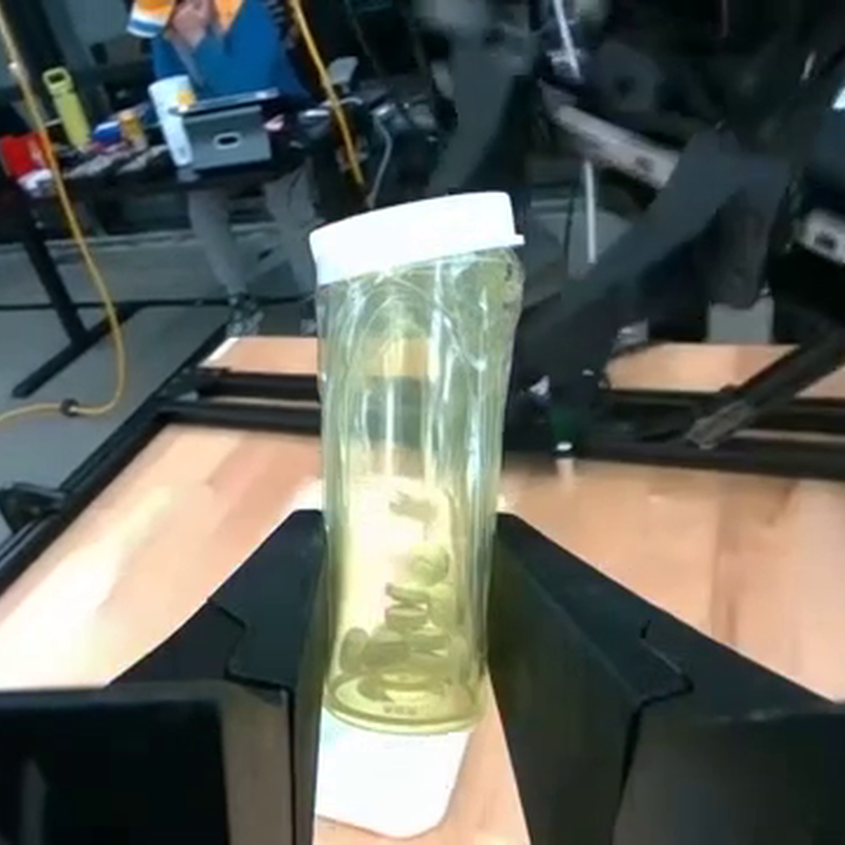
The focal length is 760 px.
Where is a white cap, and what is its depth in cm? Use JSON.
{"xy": [418, 235], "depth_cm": 9.3}
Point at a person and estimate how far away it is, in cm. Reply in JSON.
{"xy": [235, 59], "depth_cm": 251.2}
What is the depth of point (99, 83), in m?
2.944
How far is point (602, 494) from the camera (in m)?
0.575
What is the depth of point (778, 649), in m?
0.436
